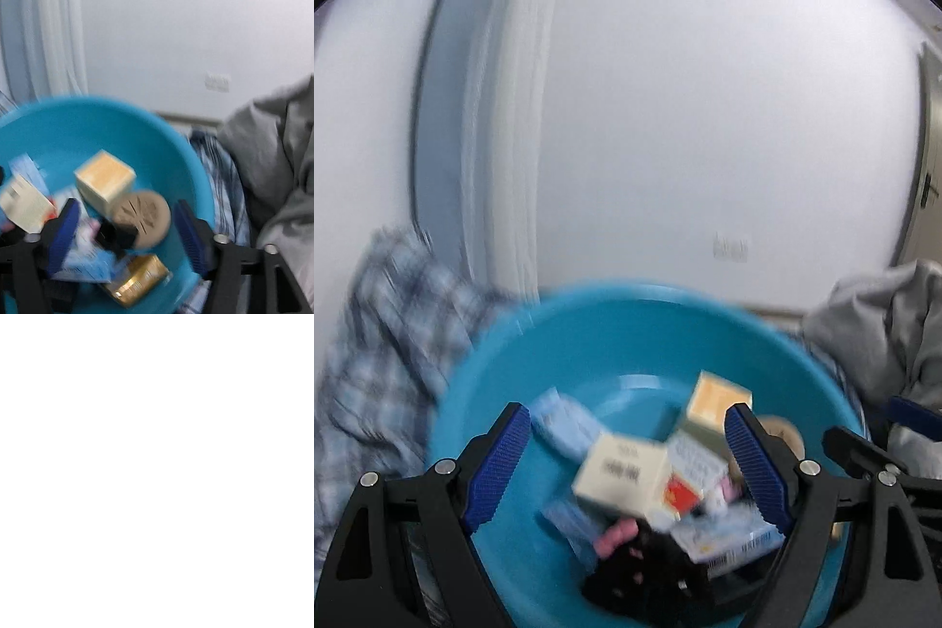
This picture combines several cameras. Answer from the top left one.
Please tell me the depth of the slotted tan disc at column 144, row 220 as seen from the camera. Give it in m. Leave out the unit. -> 0.219
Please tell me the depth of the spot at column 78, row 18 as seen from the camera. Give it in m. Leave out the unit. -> 0.617
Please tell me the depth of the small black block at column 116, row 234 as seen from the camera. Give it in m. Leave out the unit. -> 0.180
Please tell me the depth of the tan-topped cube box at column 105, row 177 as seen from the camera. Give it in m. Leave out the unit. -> 0.226
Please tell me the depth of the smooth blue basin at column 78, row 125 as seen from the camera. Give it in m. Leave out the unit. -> 0.285
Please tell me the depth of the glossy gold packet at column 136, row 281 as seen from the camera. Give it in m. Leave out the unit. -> 0.127
